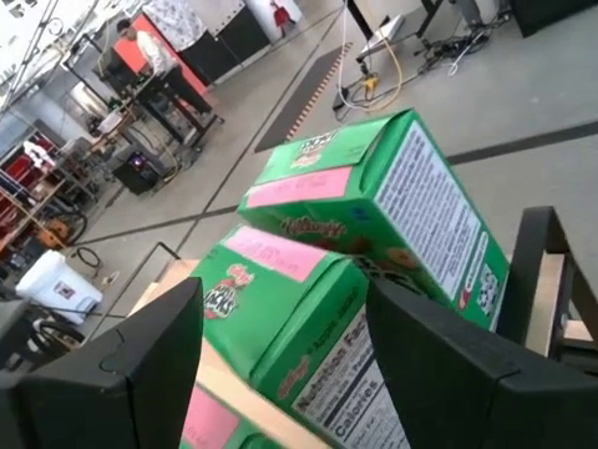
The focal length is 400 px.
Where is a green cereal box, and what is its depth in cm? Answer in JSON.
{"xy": [358, 191], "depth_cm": 12.6}
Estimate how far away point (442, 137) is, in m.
2.024
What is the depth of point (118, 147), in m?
4.972
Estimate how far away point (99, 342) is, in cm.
6.9
